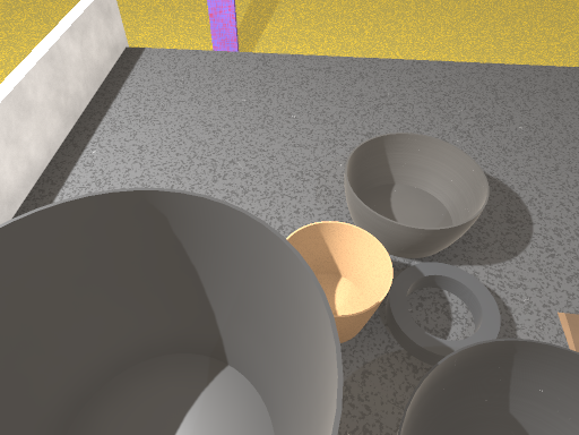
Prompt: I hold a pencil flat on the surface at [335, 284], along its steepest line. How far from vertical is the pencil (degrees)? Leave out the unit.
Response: 90

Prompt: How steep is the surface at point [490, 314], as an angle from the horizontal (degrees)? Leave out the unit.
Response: 0

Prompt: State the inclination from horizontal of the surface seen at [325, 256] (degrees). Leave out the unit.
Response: 80

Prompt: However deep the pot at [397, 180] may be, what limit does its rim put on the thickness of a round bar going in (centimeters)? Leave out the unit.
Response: 16

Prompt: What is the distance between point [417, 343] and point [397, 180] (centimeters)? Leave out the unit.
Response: 25

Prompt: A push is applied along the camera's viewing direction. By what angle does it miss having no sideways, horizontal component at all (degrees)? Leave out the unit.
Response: 42

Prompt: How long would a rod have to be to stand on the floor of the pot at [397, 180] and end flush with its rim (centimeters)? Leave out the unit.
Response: 7

